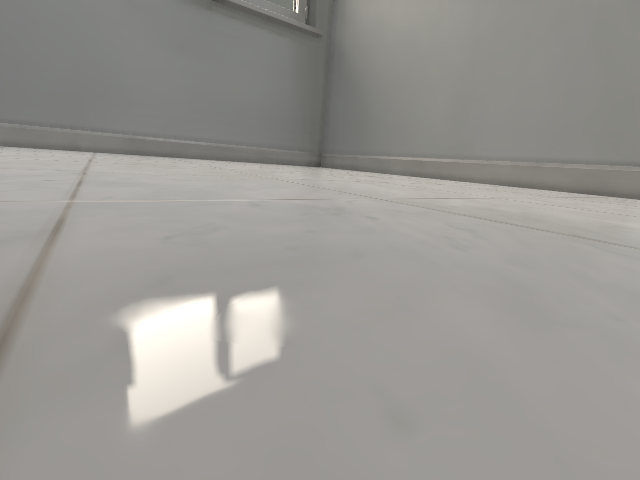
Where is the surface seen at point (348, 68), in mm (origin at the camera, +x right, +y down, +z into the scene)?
(187, -1124, 2002)

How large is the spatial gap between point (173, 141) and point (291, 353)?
193.8cm

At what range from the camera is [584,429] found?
50mm

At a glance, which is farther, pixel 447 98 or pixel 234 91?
pixel 234 91

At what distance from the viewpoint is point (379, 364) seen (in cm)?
6.2

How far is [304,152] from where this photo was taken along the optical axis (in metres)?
2.218

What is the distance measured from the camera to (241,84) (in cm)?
186.6

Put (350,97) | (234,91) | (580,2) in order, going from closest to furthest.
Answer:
1. (580,2)
2. (234,91)
3. (350,97)

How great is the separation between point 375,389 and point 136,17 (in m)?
2.056

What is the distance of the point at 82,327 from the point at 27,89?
1.924m

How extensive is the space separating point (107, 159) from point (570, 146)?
1.528 metres

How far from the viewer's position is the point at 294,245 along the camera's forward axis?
144 millimetres

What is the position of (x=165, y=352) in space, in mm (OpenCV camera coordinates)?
(-31, 22, 61)

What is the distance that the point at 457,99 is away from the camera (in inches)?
55.83

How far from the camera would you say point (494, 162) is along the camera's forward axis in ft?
4.255

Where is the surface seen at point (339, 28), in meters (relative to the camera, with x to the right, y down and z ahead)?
(0.130, -1.414, 2.042)

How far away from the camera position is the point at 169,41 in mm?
1609

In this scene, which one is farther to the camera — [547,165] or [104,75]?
[104,75]

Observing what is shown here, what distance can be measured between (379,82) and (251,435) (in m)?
2.026

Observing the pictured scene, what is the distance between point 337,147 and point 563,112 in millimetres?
1314

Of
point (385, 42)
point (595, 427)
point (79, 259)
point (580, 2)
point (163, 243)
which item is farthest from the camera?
point (385, 42)

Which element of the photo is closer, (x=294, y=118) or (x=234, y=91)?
(x=234, y=91)

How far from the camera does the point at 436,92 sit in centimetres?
150.2
